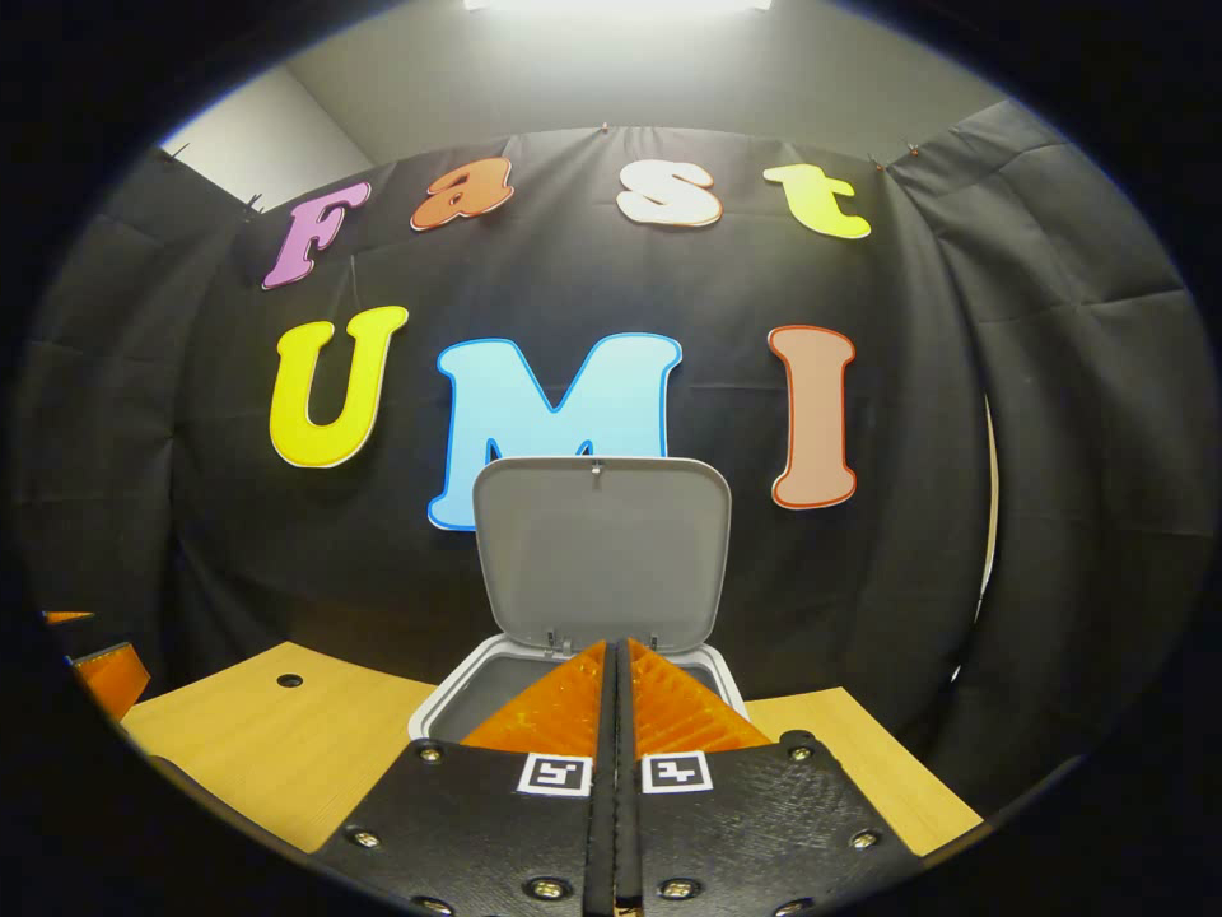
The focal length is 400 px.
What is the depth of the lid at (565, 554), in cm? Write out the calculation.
True span ≈ 21.2 cm
Edge pixels: (479, 554), (726, 554)
Apparent span = 726 - 479 = 247 px
Distance = focal length * true span / apparent span = 400 * 21.2 / 247 = 34.3 cm
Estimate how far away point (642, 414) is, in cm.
53.9
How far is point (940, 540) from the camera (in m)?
0.529
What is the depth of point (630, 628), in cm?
34.1
